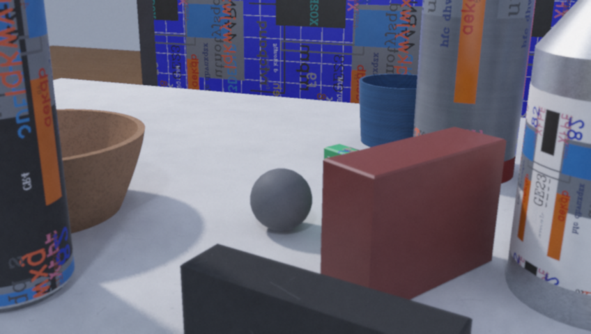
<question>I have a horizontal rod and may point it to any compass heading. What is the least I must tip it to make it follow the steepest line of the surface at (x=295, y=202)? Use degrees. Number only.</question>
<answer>76</answer>
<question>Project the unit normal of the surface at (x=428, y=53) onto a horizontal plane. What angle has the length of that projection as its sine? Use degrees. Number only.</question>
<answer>90</answer>
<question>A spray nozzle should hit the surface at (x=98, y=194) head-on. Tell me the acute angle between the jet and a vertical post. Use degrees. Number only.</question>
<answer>69</answer>
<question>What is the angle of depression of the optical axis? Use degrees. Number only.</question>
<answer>18</answer>
